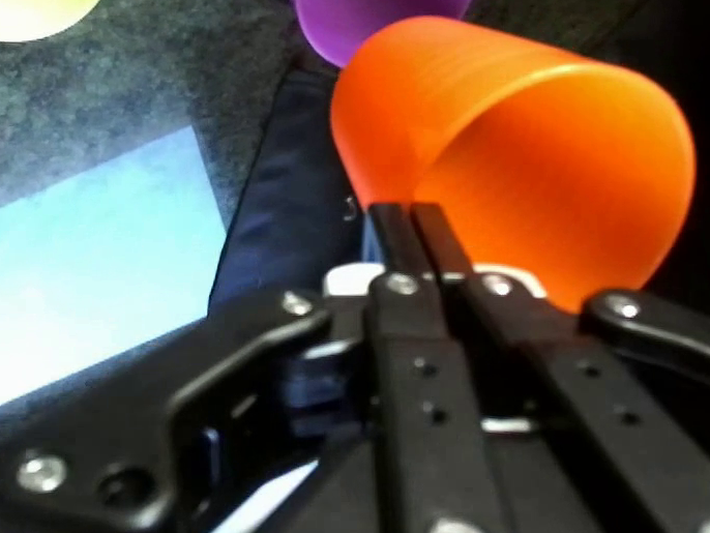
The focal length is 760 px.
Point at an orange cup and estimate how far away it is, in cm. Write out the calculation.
Pixel: (591, 135)
Edges: (352, 60), (678, 232)
Apparent size = sqrt((678 - 352)**2 + (232 - 60)**2) = 369 px
True size ~ 9.7 cm
Depth = focal length * true size / apparent size = 760 * 9.7 / 369 = 20.0 cm
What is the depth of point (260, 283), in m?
0.493
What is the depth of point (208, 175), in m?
0.441
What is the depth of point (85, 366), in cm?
51.1
